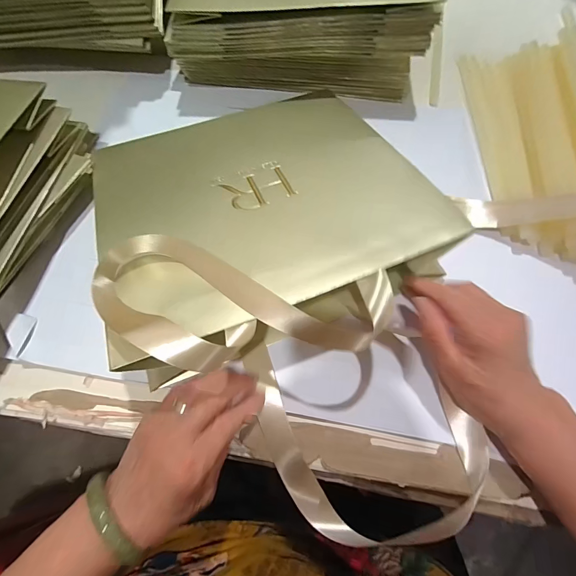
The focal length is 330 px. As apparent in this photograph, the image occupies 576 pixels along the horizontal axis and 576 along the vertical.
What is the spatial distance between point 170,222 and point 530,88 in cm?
45.6

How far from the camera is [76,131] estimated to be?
36.8 cm

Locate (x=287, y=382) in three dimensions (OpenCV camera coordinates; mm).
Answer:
(-1, 86, 300)

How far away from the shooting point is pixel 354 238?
0.29m

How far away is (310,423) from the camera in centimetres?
28.5

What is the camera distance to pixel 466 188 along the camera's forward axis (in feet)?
1.28

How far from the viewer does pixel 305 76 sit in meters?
0.43

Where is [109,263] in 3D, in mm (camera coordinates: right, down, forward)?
(-139, -19, 260)

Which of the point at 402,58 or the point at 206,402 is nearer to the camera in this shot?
the point at 206,402

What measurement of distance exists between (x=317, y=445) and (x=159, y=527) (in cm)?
12.9

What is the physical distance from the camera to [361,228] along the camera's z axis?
29.7 cm

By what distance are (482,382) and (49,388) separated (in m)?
0.37

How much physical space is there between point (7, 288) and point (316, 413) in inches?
12.62

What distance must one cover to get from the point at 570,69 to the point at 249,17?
0.39 m

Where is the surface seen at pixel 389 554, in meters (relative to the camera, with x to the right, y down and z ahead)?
(0.105, 0.275, 0.344)

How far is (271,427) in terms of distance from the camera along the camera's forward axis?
0.28 metres

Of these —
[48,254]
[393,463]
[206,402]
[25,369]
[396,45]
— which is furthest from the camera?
[396,45]

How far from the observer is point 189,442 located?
0.23 m

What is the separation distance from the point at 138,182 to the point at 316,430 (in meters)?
0.30

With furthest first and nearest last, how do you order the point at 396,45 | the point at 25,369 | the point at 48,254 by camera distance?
the point at 396,45 > the point at 48,254 > the point at 25,369

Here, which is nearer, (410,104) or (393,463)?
(393,463)

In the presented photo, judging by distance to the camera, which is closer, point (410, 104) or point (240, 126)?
point (240, 126)

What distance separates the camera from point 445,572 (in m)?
0.35
